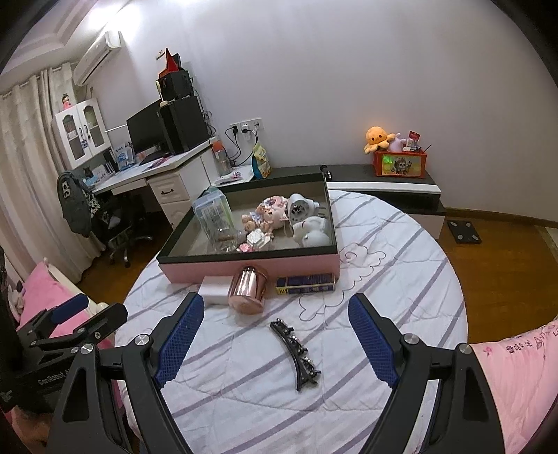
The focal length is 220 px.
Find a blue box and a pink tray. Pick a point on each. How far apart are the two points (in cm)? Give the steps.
Blue box: at (305, 284), depth: about 27.4 cm
Pink tray: at (307, 264), depth: about 27.3 cm
Gap across the image: about 2.6 cm
Depth gap = 27.4 - 27.3 = 0.1 cm
Total distance = sqrt(gap across the image^2 + depth gap^2) = sqrt(2.6^2 + 0.1^2) = 2.6 cm
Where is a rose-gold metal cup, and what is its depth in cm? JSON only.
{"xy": [248, 292], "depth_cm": 25.3}
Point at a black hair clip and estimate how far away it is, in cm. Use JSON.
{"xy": [295, 353], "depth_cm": 20.5}
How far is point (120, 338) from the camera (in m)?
0.254
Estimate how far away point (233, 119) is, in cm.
135.5
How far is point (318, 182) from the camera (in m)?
0.434
